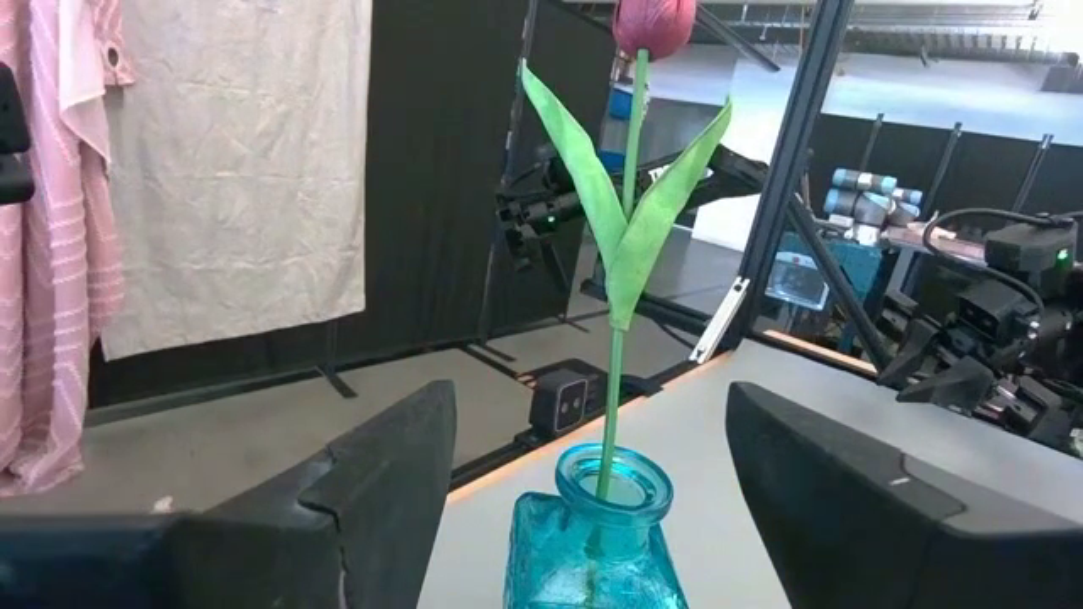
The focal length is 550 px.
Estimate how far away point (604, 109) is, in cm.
313.9
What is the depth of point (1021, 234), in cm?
55.0
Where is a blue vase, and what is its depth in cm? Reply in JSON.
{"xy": [588, 555], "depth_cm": 20.6}
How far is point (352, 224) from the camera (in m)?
2.142
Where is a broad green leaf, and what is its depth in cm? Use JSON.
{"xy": [664, 200], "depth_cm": 22.2}
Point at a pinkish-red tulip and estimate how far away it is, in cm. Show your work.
Location: (664, 36)
Edges: (613, 30), (691, 30)
Size in pixels = 691 − 613 = 78 px
Real size ≈ 3.3 cm
Distance = focal length × real size ÷ size in pixels = 550 × 3.3 ÷ 78 = 23.3 cm
